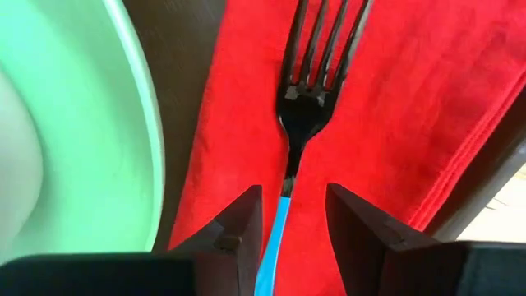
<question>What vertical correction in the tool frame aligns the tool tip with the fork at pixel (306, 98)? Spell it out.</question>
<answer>four centimetres up</answer>
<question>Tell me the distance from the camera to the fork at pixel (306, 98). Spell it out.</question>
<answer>eleven centimetres</answer>
